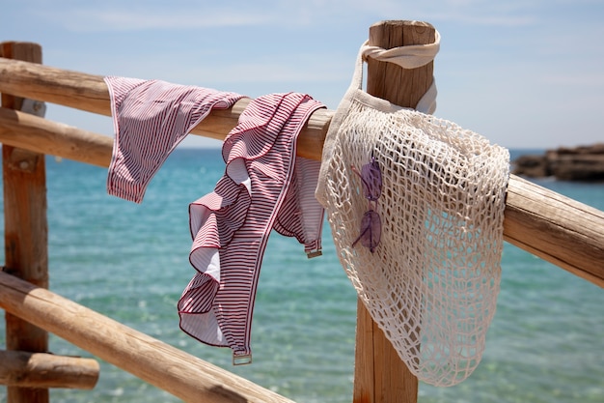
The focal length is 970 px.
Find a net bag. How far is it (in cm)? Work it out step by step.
Pixel: (417, 222)
Edges: (373, 48), (454, 382)
Apparent span = sqrt((454 - 373)**2 + (382 - 48)**2) = 344 px
Actual span ~ 50.7 cm
Depth = focal length * actual span / apparent span = 970 * 50.7 / 344 = 143.0 cm
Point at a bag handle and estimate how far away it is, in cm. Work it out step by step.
Pixel: (404, 62)
Edges: (358, 54), (435, 81)
Apparent span = sqrt((435 - 358)**2 + (81 - 54)**2) = 82 px
Actual span ~ 12.7 cm
Depth = focal length * actual span / apparent span = 970 * 12.7 / 82 = 150.2 cm
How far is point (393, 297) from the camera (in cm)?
147.0
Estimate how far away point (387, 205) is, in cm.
144.2
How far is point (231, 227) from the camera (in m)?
1.57
